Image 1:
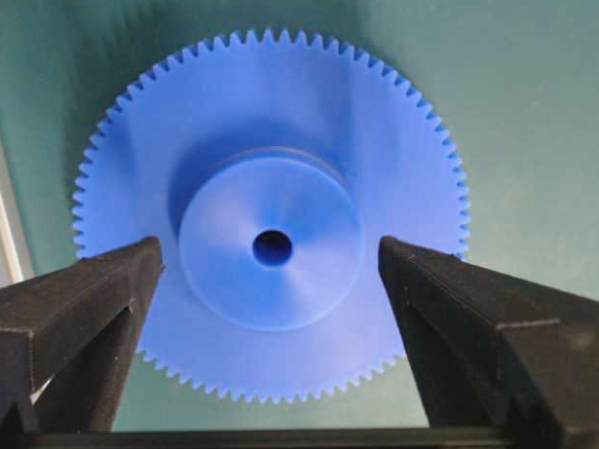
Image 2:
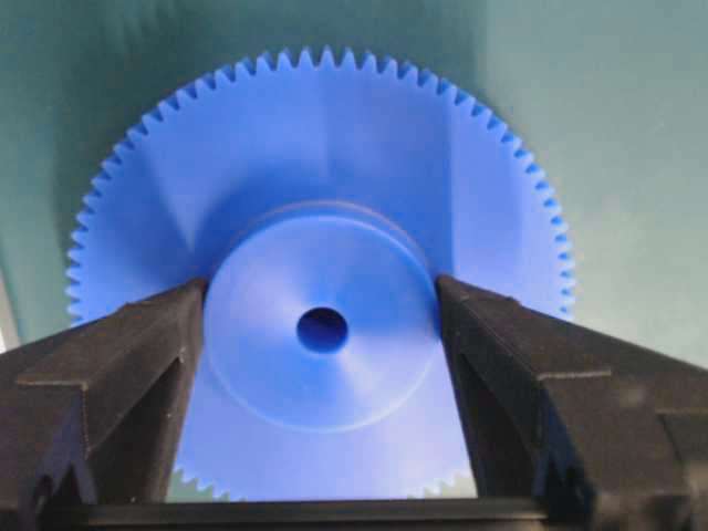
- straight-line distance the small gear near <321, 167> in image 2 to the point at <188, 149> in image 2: 3.0cm
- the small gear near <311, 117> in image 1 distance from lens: 17.9cm
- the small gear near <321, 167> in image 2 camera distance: 15.7cm
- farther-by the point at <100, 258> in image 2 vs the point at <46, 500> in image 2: 7.8cm
